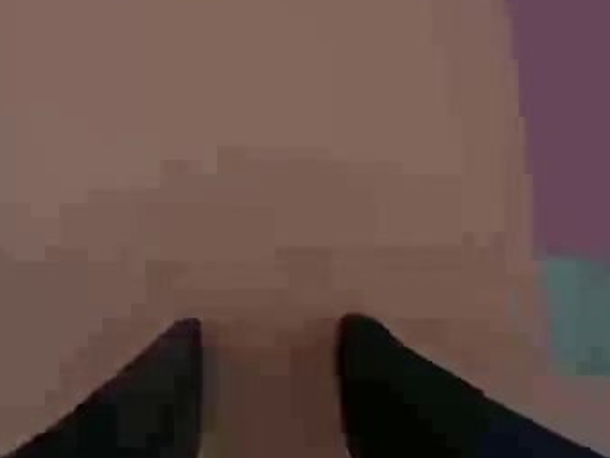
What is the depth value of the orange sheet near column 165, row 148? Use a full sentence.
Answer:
The orange sheet near column 165, row 148 appears at a camera distance of 11.4 cm.
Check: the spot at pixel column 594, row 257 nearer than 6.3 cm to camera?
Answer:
no
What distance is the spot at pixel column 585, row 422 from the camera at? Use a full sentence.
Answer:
Seen from the camera, the spot at pixel column 585, row 422 lies at a depth of 12.3 cm.
